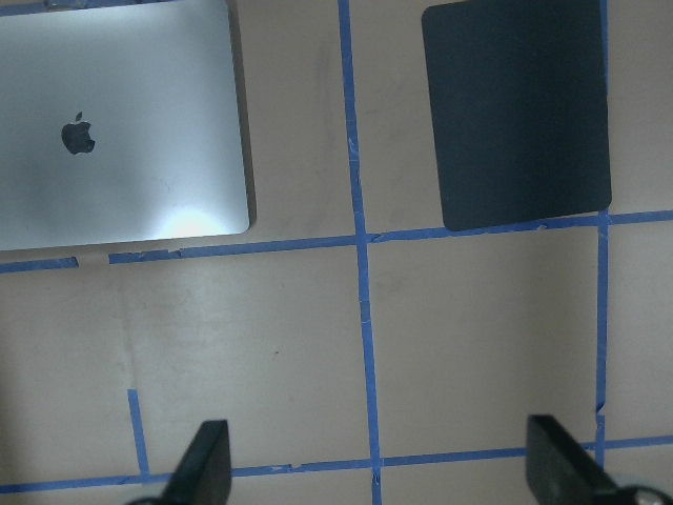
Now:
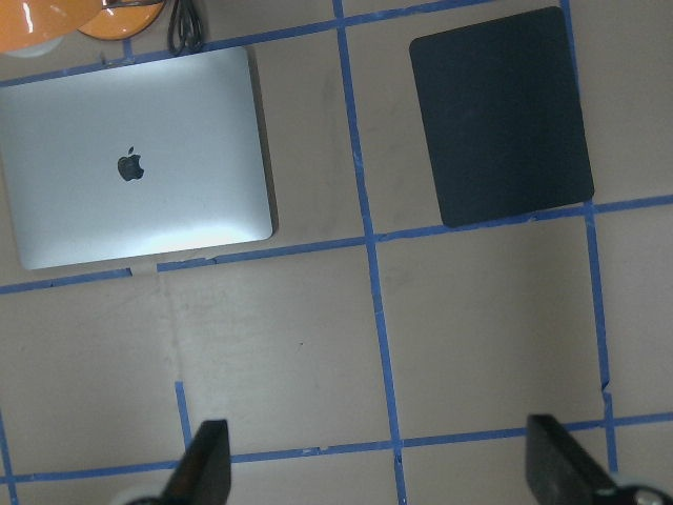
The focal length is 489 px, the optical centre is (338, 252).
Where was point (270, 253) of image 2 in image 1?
[245, 248]
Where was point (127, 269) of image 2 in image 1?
[73, 259]
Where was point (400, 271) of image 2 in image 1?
[392, 277]
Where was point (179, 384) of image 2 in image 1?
[132, 393]
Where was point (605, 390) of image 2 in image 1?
[599, 412]
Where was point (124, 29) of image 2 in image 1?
out of view
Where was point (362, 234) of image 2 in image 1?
[352, 232]
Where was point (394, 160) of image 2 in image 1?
[395, 150]
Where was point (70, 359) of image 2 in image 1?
[2, 359]
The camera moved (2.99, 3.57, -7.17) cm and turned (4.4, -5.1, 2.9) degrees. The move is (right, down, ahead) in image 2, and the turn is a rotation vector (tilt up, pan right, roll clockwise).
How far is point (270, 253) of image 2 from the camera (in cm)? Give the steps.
In image 1: (245, 248)
Lens distortion: small
Corrected for the turn = (245, 248) rotated by (-4.4, 5.1, -2.9) degrees = (290, 289)
Shift in y = 289 - 253 = 36 px
Pixels from centre = 289 - 252 = 37 px
Depth = (focal length * move down - pixels from centre * move ahead) / shift = (489 * 3.57 - 37 * (-7.17)) / 36 = (1745.73 - (-265.29)) / 36 = 2011.02 / 36 = 55.9 cm
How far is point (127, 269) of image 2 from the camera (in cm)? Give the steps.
In image 1: (73, 259)
Lens distortion: small
Corrected for the turn = (73, 259) rotated by (-4.4, 5.1, -2.9) degrees = (127, 307)
Shift in y = 307 - 269 = 38 px
Pixels from centre = 307 - 252 = 55 px
Depth = (focal length * move down - pixels from centre * move ahead) / shift = (489 * 3.57 - 55 * (-7.17)) / 38 = (1745.73 - (-394.35)) / 38 = 2140.08 / 38 = 56.3 cm
